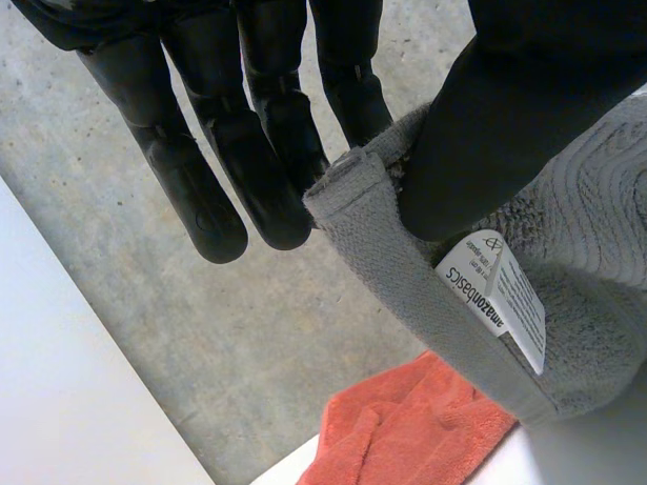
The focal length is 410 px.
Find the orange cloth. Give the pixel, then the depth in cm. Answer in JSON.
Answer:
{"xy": [403, 435], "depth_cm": 42.7}

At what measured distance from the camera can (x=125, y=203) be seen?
0.643 meters

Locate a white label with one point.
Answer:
(497, 299)

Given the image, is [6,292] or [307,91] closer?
[6,292]

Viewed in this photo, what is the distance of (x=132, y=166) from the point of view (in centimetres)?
64.5

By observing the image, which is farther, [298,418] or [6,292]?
[298,418]

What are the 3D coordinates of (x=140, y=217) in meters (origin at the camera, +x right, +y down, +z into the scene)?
(-0.284, -0.039, 0.643)

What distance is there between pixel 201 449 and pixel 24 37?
69.5cm

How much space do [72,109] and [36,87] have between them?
6.4 centimetres

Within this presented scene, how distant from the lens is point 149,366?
2.082 ft

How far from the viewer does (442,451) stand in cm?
34.3

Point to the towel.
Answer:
[591, 237]

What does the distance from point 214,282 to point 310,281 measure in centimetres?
15.0

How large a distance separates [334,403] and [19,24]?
744 millimetres

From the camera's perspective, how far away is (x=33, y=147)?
0.642 m

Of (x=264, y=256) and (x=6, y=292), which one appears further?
(x=264, y=256)

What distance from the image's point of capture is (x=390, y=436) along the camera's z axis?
0.442 m

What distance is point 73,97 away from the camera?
64.6cm

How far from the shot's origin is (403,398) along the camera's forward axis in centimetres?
49.3

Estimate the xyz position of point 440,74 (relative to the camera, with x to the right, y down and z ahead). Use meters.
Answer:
(0.188, -0.271, 0.663)
